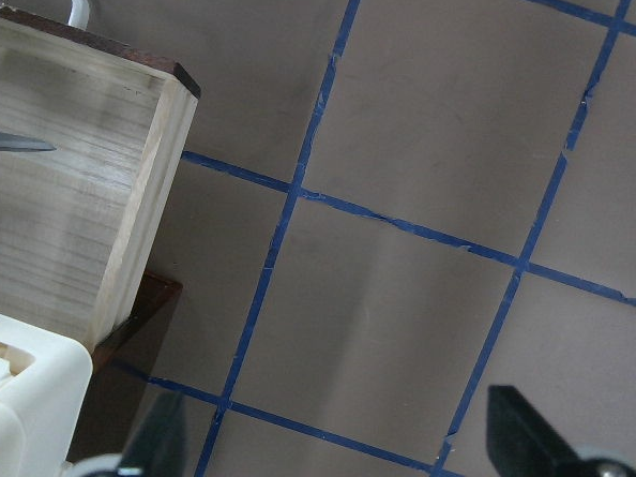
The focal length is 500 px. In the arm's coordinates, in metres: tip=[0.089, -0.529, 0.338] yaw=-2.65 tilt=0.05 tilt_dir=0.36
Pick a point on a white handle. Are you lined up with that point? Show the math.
White handle: pixel (77, 20)
Where the gripper would land: (325, 247)
Offset right in the image ≈ -0.172 m
Offset up in the image ≈ 0.184 m
Image right, in the arm's axes = (cos(yaw), sin(yaw)) = (cos(-2.65), sin(-2.65)) = (-0.882, -0.472)
Image up, in the arm's axes = (-sin(yaw), cos(yaw)) = (0.472, -0.882)
Move = offset right * image right + offset up * image up = -0.172 * (-0.882, -0.472) + 0.184 * (0.472, -0.882) = (0.239, -0.081) m
Target = tip + move = (0.089, -0.529) + (0.239, -0.081) = (0.328, -0.610) m
Distance to move = sqrt(0.239^2 + (-0.081)^2) = 0.252 m
Lined up (within 0.02 m)? 0.252 >= 0.02, so no
